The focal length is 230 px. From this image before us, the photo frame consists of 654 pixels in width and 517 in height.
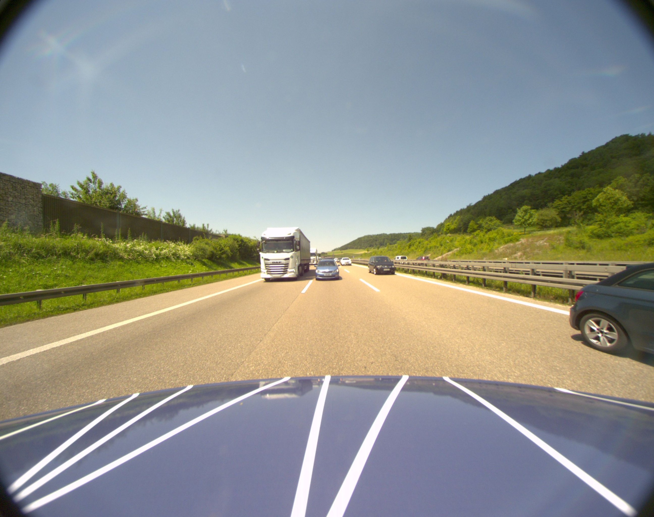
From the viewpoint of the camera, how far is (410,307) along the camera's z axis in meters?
7.51

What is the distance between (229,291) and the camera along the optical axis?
40.0ft

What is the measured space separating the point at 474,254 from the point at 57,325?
189ft

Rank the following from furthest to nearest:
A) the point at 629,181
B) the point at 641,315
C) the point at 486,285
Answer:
the point at 629,181 > the point at 486,285 > the point at 641,315

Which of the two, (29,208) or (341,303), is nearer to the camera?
(341,303)

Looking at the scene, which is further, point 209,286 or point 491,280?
point 209,286

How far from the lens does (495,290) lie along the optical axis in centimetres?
1038

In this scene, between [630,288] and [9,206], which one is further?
[9,206]

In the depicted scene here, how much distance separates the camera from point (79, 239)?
44.9 feet

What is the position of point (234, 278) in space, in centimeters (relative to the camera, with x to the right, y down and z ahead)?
(-832, 152, 2037)

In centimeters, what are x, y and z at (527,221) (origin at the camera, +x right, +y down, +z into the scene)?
(3938, -788, 4541)

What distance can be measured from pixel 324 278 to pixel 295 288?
3108 millimetres

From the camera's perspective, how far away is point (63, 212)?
14125 millimetres

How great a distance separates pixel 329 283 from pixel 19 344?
12304mm

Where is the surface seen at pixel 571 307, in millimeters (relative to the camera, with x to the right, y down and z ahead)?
(4056, 773, 3829)

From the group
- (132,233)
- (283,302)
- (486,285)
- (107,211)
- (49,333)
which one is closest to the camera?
(49,333)

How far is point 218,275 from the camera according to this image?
1851cm

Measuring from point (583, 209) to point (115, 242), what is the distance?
11813 centimetres

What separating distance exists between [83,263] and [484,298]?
1955 centimetres

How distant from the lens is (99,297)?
912 centimetres

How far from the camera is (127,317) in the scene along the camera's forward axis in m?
7.04

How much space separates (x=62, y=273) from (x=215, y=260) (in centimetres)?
1538

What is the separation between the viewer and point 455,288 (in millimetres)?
11294
